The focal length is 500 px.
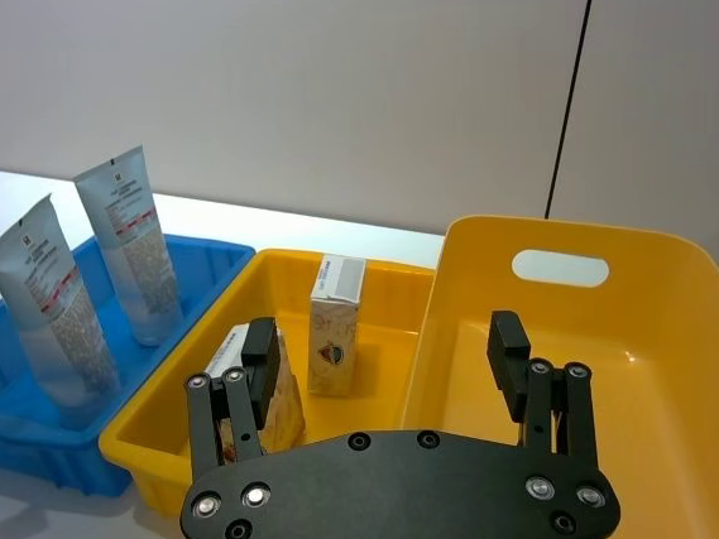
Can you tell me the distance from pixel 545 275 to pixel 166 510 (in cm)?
43.7

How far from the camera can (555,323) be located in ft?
1.52

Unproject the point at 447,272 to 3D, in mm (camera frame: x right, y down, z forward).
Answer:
(76, 2, 427)

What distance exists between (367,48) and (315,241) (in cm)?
23.0

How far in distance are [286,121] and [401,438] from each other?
55.4 centimetres

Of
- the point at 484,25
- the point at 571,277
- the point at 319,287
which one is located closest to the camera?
the point at 319,287

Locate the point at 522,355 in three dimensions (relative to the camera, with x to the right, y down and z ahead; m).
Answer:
(0.054, 0.029, 0.164)

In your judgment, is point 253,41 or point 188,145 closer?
point 253,41

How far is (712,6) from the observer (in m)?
0.43

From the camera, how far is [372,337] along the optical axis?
0.47 metres

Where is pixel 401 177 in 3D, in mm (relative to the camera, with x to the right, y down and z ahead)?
(52, -114, 614)

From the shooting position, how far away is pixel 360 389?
41.6cm

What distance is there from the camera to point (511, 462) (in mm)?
112

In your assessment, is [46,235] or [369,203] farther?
[369,203]

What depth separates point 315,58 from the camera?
56.5cm

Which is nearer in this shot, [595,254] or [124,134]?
[595,254]

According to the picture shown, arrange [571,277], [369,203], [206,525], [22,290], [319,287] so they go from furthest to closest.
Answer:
[369,203] > [571,277] > [319,287] > [22,290] > [206,525]

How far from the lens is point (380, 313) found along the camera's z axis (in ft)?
1.53

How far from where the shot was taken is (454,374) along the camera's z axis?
43.3 cm

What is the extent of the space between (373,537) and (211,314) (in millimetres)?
318

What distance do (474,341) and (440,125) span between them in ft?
0.83

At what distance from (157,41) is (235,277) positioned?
35.6 centimetres

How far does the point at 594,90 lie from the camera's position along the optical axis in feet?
1.63
